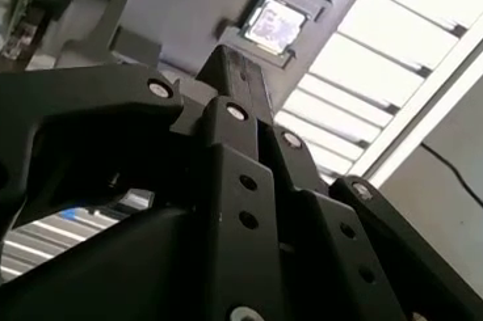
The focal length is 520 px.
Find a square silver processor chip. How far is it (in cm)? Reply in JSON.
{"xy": [273, 28], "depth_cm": 36.2}
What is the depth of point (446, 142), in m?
1.400
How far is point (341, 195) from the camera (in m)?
0.115
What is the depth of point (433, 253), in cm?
10.5
